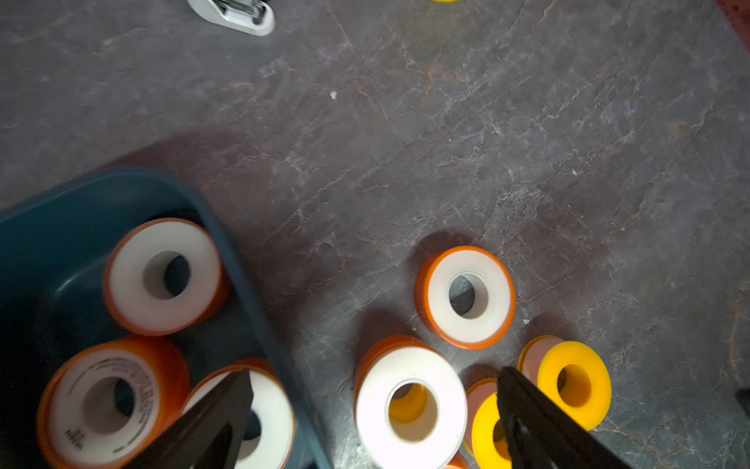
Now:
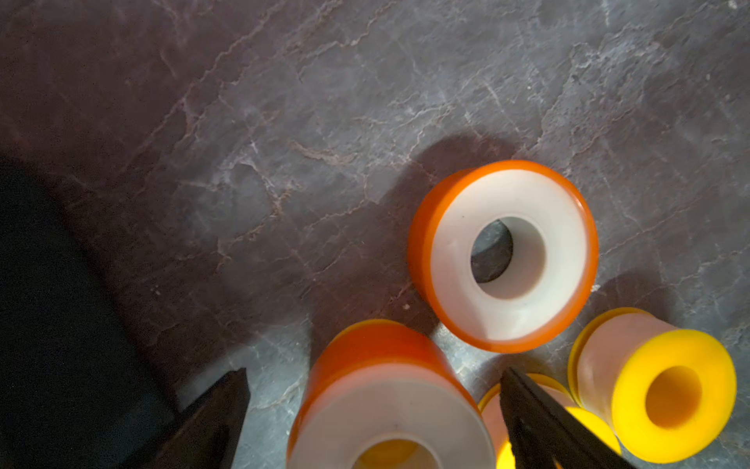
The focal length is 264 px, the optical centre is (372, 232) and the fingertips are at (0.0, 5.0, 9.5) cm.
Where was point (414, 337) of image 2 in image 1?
[420, 341]
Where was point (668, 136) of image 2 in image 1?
[554, 235]
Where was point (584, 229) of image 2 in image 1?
[507, 283]
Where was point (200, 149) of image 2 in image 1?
[305, 235]
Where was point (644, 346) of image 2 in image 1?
[550, 350]
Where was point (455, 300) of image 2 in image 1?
[442, 319]
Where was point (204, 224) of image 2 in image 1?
[302, 275]
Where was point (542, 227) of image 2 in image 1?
[485, 280]
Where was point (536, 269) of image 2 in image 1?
[484, 304]
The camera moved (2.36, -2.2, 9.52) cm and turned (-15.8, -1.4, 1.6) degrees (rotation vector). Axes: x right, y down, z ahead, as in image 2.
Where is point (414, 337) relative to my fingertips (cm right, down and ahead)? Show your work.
In image 1: (420, 341)
Lens distortion: small
With the camera's turn undone = (420, 341) rotated by (15.8, 1.4, -1.6) degrees = (425, 262)
Shift in y = 262 − 337 = -75 px
Pixels from centre = 262 − 232 = 30 px
Depth = (focal length × move down − pixels from centre × move ahead) ÷ shift = (264 × (-2.2) − 30 × 9.52) ÷ (-75) = (-580.8 − 285.6) ÷ (-75) = -866.4 ÷ (-75) = 11.6 cm
Right of the camera ≈ 1.8 cm
Down from the camera ≈ 4.3 cm
From the fingertips = (right, down, depth) − fingertips = (1.8, 4.3, 11.6) − (0.0, 5.0, 9.5) = (1.8, -0.7, 2.1) cm
Between the fingers? no
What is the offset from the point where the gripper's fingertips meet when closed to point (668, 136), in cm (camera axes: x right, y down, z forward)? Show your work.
In image 1: (554, 235)
Lens distortion: small
With the camera's turn undone = (554, 235) rotated by (15.8, 1.4, -1.6) degrees = (570, 154)
Shift in x = 570 − 668 = -98 px
Pixels from centre = 570 − 372 = 198 px
Depth = (focal length × move right − pixels from centre × move ahead) ÷ shift = (264 × 2.36 − 198 × 9.52) ÷ (-98) = (623.04 − 1884.96) ÷ (-98) = -1261.92 ÷ (-98) = 12.9 cm
Right of the camera ≈ 14.5 cm
Down from the camera ≈ -4.4 cm
From the fingertips = (right, down, depth) − fingertips = (14.5, -4.4, 12.9) − (0.0, 5.0, 9.5) = (14.5, -9.4, 3.4) cm
Between the fingers? no
